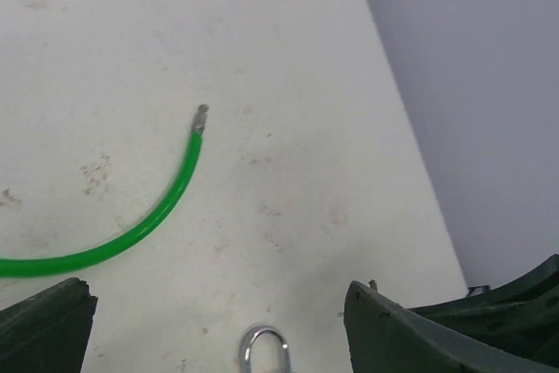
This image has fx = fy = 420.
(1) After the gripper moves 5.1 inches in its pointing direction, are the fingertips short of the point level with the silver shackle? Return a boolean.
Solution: False
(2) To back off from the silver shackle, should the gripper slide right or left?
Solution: left
